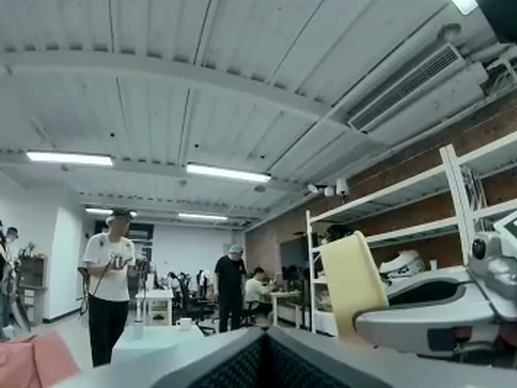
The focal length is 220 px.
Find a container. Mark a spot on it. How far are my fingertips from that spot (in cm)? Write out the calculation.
Where the fingertips would meet: pixel (279, 323), depth ≈ 11.0 cm
Container: pixel (351, 280), depth ≈ 19.1 cm
Forward = object depth - fingertip depth = 19.1 - 11.0 = 8.1 cm
Right of the fingertips ≈ 7.2 cm
Down from the fingertips ≈ 0.1 cm
Straight-line distance = √(forward² + right² + down²) = √(8.1² + 7.2² + 0.1²) = 10.8 cm
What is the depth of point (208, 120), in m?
2.578
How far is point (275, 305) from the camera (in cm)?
404.5
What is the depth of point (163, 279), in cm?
498.2
